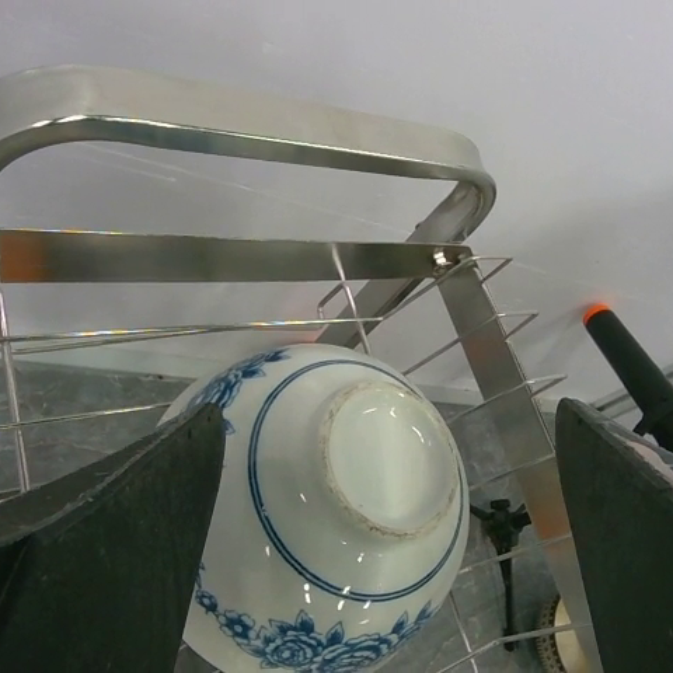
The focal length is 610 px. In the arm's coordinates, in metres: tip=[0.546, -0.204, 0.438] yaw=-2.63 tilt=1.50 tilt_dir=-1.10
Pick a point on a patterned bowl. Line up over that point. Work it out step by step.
Patterned bowl: pixel (338, 533)
Going straight down, the gripper lands at: (343, 446)
Gap right in the image ≈ 0.004 m
Gap up in the image ≈ -0.021 m
Image right, in the arm's axes = (cos(yaw), sin(yaw)) = (cos(-2.63), sin(-2.63)) = (-0.872, -0.490)
Image up, in the arm's axes = (-sin(yaw), cos(yaw)) = (0.490, -0.872)
Move = gap right · image right + gap up · image up = 0.004 · (-0.872, -0.490) + (-0.021) · (0.490, -0.872) = (-0.014, 0.016) m
New position = tip + move = (0.546, -0.204) + (-0.014, 0.016) = (0.532, -0.188) m
Length of the move = √((-0.014)² + 0.016²) = 0.021 m
Lined up before moving (within 0.02 m)? 0.021 ≥ 0.02, so no
